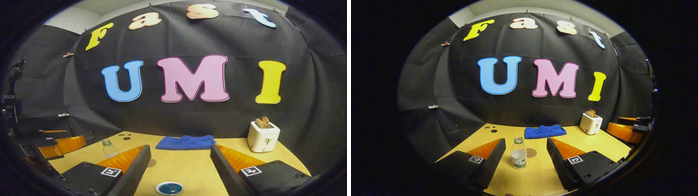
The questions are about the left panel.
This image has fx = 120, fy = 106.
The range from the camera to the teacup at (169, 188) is 13 inches.
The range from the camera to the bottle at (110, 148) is 13 inches.
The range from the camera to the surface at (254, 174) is 2 inches.
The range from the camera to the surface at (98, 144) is 28 inches.
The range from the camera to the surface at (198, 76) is 26 inches.
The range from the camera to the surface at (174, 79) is 27 inches.
